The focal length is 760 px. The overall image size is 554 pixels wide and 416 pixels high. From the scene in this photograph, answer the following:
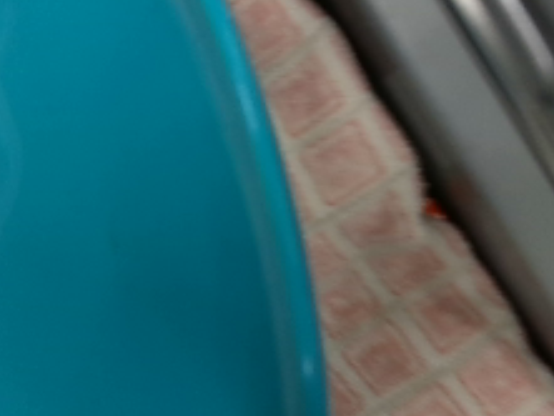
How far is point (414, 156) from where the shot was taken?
8.01 inches

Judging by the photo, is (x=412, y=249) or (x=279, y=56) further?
(x=412, y=249)

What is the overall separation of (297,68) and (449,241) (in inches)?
2.68

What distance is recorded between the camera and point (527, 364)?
224 millimetres

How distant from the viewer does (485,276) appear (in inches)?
8.90

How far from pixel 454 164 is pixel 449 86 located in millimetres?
20

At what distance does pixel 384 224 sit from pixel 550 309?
0.155ft

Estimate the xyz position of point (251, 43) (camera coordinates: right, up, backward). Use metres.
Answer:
(-0.007, 0.043, -0.200)

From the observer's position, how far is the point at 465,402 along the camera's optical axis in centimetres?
22.4

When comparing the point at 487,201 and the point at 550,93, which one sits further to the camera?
the point at 550,93

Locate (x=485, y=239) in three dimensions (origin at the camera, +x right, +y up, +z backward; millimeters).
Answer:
(56, -8, -210)

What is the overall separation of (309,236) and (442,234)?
0.040 meters

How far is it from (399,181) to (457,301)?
46mm

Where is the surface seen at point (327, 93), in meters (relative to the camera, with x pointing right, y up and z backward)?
(0.013, 0.030, -0.199)

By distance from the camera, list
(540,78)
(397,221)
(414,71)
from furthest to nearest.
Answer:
1. (540,78)
2. (397,221)
3. (414,71)

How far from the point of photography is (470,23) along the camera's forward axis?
18.6 centimetres

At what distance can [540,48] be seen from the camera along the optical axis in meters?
0.273

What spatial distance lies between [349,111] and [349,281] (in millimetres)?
52

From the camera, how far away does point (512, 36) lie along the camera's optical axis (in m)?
0.272

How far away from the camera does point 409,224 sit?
0.211 metres

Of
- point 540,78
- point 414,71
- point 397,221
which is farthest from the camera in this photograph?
point 540,78

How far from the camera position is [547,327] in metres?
0.209
